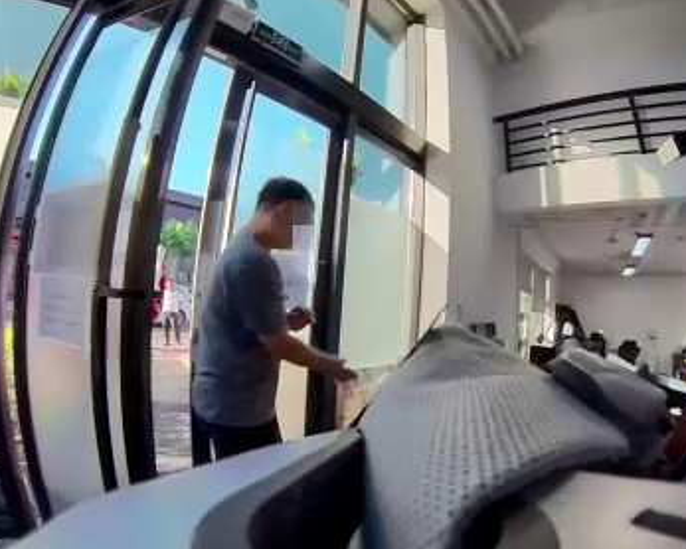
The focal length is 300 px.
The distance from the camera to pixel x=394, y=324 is 7 ft.
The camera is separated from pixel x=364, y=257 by 7 ft.
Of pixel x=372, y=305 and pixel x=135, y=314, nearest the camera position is pixel x=135, y=314.
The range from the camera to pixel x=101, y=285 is 3 ft.
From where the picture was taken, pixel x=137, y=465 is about 3 ft away.
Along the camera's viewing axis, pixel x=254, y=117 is 5 ft out.
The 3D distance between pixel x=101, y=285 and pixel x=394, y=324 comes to 6 ft.
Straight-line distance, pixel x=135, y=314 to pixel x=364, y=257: 5 ft.
